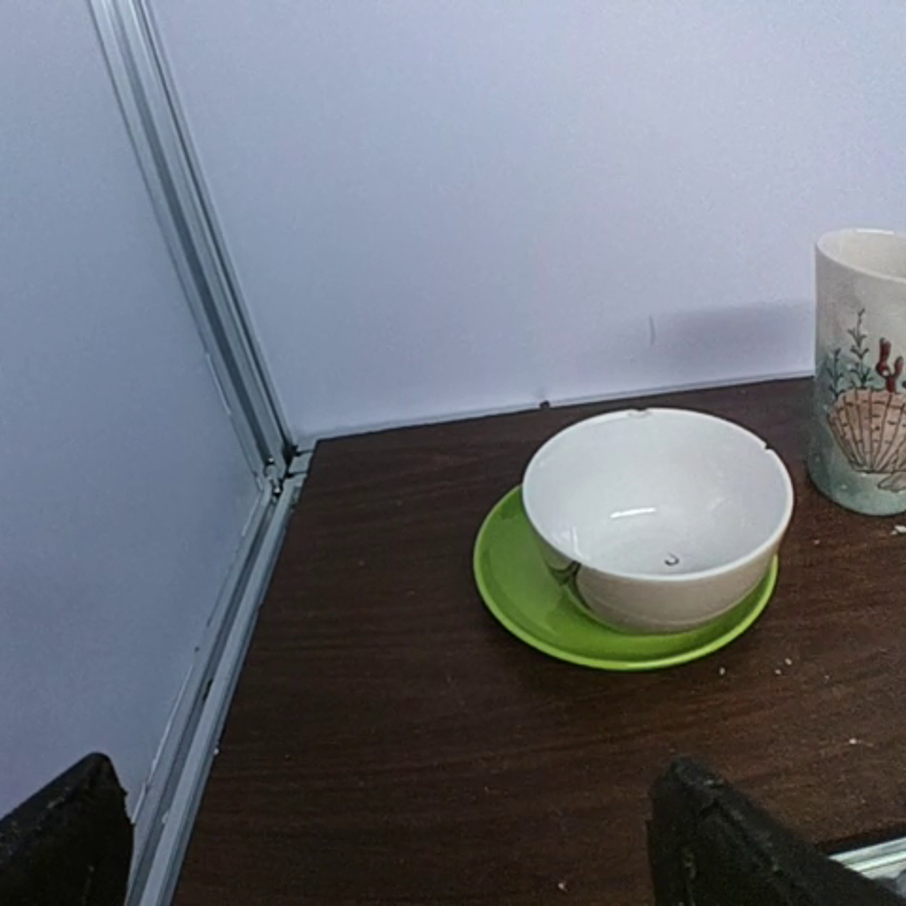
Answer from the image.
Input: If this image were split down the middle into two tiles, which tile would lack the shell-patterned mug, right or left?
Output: Left
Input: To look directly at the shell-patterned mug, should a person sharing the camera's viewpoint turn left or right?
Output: Right
